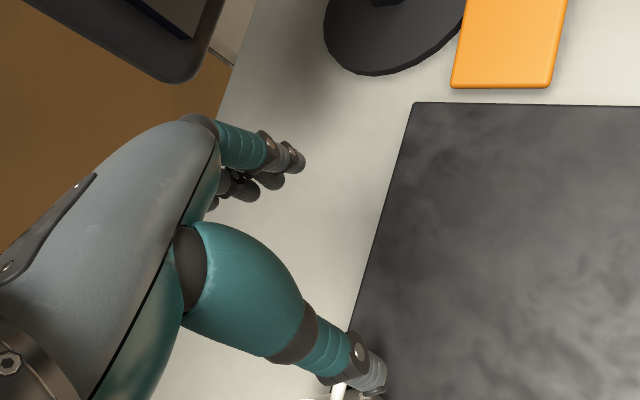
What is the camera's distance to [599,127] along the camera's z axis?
0.336 meters

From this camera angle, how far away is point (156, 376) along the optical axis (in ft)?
0.261

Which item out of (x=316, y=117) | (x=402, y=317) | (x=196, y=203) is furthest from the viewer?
(x=316, y=117)

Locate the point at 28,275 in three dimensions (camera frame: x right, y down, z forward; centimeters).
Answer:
(-5.6, 1.4, 7.4)

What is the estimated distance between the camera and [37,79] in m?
0.842

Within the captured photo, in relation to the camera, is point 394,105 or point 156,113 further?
point 156,113

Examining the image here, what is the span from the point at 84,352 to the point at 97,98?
1.048 metres

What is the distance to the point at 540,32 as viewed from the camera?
0.381 m

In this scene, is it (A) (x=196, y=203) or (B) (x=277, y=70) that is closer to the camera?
(A) (x=196, y=203)

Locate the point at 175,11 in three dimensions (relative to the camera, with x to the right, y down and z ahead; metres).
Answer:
(-0.090, -0.117, 0.240)

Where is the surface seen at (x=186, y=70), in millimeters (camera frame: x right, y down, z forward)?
(-94, -91, 272)

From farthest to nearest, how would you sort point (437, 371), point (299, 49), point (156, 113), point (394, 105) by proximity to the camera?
point (156, 113), point (299, 49), point (394, 105), point (437, 371)

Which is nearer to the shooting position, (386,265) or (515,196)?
(515,196)

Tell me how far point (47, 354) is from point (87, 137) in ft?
3.405

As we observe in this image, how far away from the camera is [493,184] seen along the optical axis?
372mm

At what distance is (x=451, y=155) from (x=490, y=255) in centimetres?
11.0

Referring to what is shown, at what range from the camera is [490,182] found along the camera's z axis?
1.226 feet

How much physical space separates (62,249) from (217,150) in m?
0.059

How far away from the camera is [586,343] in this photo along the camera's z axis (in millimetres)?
301

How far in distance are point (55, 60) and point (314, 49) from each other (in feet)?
2.145

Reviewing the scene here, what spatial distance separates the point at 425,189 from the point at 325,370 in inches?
11.87

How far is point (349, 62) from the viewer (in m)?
0.518

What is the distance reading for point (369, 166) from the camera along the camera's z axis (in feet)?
1.547
